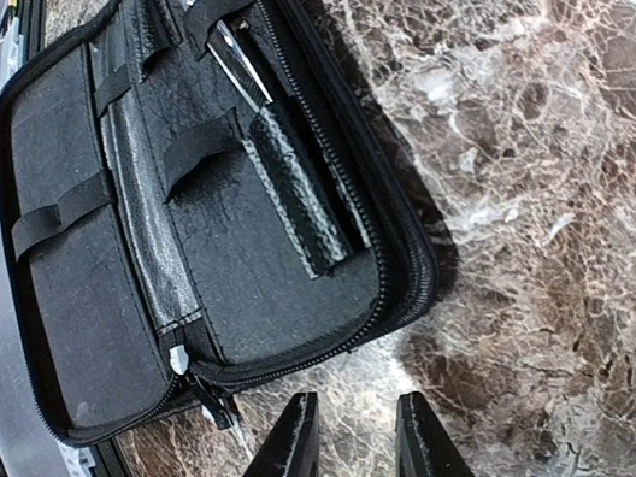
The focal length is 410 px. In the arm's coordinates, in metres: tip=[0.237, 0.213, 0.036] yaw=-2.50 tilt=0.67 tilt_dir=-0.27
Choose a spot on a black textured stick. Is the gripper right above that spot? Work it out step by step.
Black textured stick: at (296, 201)
Going straight down, the gripper lands at: (357, 410)
Offset right in the image ≈ -0.026 m
Offset up in the image ≈ 0.053 m
Image right, in the arm's axes = (cos(yaw), sin(yaw)) = (cos(-2.50), sin(-2.50)) = (-0.801, -0.598)
Image up, in the arm's axes = (-sin(yaw), cos(yaw)) = (0.598, -0.801)
Move = offset right * image right + offset up * image up = -0.026 * (-0.801, -0.598) + 0.053 * (0.598, -0.801) = (0.053, -0.027) m
Target = tip + move = (0.237, 0.213) + (0.053, -0.027) = (0.290, 0.186) m
Distance to move = sqrt(0.053^2 + (-0.027)^2) = 0.059 m
Lined up (within 0.02 m)? 0.059 >= 0.02, so no
